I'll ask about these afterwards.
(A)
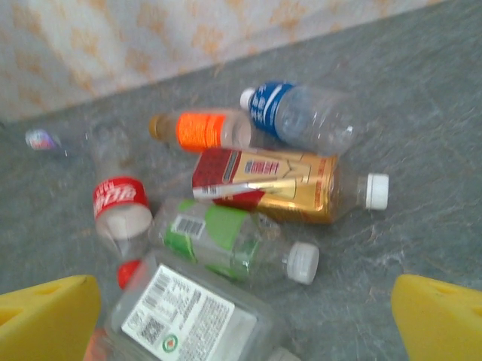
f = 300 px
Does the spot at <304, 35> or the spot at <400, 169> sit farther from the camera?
the spot at <304, 35>

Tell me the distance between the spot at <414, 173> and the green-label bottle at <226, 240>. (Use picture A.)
around 19.7 cm

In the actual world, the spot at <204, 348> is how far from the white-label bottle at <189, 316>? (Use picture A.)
around 2.7 cm

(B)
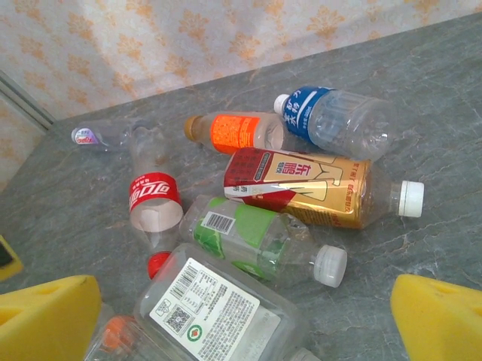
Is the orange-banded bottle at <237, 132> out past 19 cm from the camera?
yes

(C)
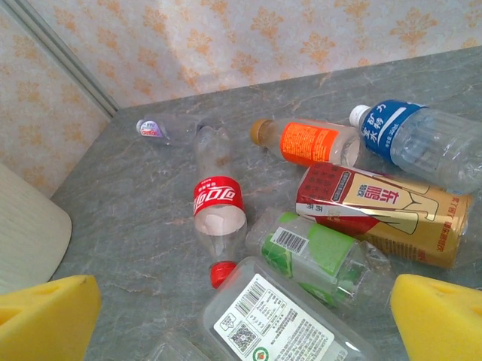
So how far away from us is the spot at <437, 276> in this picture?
around 25.5 cm

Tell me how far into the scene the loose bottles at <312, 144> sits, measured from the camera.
around 33.3 cm

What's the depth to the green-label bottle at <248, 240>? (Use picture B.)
around 25.8 cm

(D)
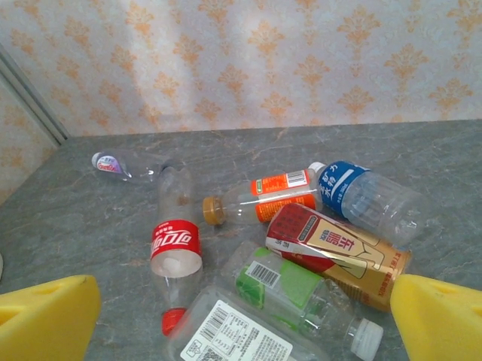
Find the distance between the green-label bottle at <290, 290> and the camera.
around 27.9 cm

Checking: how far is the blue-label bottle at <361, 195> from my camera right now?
around 33.4 cm

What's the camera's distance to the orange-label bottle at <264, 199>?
around 37.4 cm

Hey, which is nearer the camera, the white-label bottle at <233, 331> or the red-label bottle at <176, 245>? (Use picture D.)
the white-label bottle

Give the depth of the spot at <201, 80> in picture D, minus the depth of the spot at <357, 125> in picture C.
19.6 cm

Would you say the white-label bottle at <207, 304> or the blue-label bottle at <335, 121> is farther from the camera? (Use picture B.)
the blue-label bottle

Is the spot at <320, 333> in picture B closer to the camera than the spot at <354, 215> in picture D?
yes

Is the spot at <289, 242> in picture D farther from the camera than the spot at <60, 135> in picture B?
no

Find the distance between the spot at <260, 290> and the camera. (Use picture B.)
around 23.6 cm

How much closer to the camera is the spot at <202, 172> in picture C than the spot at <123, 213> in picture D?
10.8 cm

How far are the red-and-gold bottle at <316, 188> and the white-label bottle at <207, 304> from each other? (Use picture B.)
around 13.6 cm

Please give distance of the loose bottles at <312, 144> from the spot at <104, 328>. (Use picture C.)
around 33.9 cm

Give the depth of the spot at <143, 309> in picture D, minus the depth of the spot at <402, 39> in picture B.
-7.4 cm

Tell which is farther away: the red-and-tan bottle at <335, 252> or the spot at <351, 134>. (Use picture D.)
the spot at <351, 134>

